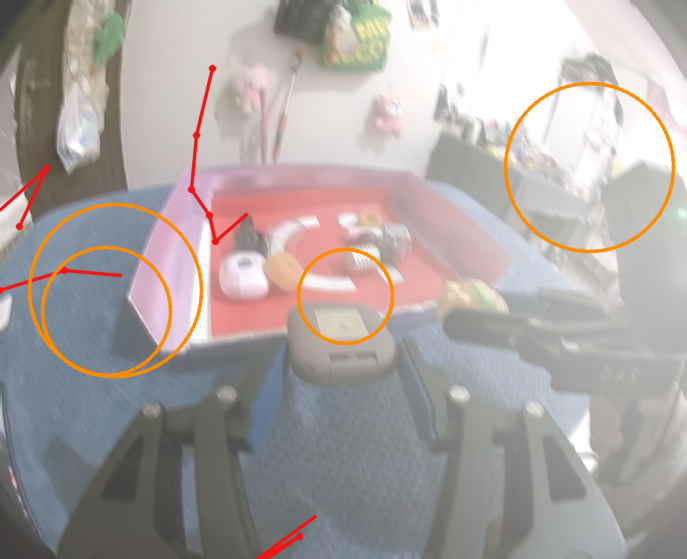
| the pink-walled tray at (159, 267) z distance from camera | 0.18 m |
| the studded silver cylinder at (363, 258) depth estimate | 0.26 m |
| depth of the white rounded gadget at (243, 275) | 0.21 m |
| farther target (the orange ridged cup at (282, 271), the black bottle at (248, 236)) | the black bottle |
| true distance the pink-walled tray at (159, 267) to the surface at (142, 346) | 0.07 m |
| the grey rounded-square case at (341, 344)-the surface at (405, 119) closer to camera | the grey rounded-square case at (341, 344) |
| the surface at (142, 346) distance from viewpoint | 0.16 m |
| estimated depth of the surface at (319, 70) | 1.01 m |
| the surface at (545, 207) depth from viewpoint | 1.18 m |
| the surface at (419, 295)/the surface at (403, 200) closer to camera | the surface at (419, 295) |
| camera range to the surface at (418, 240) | 0.34 m |
